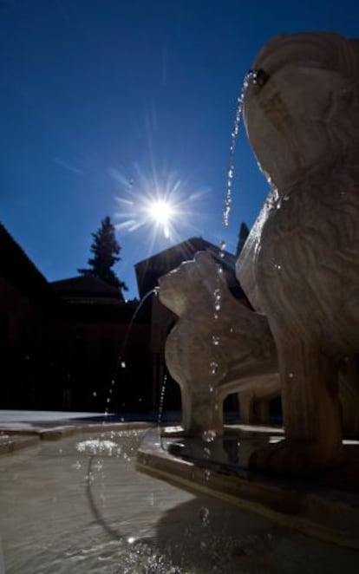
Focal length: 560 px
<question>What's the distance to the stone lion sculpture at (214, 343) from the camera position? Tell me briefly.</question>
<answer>2.47 m.</answer>
